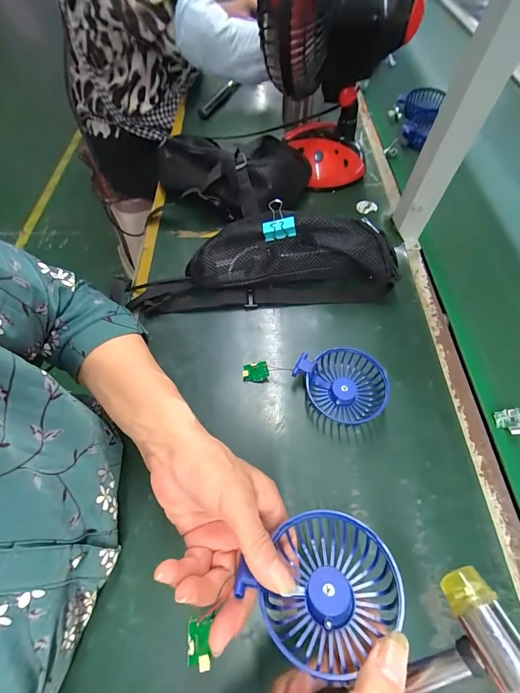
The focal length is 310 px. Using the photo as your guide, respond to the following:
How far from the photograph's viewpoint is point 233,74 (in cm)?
63.7

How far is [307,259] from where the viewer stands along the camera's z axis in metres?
0.418

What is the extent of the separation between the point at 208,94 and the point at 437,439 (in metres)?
0.881

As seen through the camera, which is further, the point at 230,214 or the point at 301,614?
the point at 230,214

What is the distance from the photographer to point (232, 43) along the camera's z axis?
0.545 meters

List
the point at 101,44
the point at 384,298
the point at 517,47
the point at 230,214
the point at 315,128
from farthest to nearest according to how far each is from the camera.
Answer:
the point at 101,44 > the point at 315,128 > the point at 230,214 > the point at 384,298 > the point at 517,47

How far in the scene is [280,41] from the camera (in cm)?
36.5

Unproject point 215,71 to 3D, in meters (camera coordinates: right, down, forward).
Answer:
(-0.095, -0.581, 0.656)

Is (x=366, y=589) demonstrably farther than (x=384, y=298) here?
No

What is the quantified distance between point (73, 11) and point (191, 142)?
1.340 feet

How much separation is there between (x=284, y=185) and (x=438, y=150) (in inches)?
8.50

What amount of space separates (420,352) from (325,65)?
1.395 ft

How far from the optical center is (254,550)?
0.659ft

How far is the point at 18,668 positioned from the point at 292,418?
279 mm

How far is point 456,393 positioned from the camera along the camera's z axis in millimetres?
370

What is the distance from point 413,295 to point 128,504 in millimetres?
436

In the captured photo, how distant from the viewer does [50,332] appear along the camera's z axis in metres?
0.295

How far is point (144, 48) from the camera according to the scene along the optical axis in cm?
67.5

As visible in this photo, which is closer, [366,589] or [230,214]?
[366,589]

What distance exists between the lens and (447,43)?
0.812 m

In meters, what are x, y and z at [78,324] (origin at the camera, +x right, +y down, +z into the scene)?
(-0.172, -0.021, 0.295)

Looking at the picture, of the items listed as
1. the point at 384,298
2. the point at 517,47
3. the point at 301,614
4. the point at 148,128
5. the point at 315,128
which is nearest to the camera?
the point at 301,614

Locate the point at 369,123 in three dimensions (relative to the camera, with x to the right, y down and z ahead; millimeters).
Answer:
(237, -484, 673)
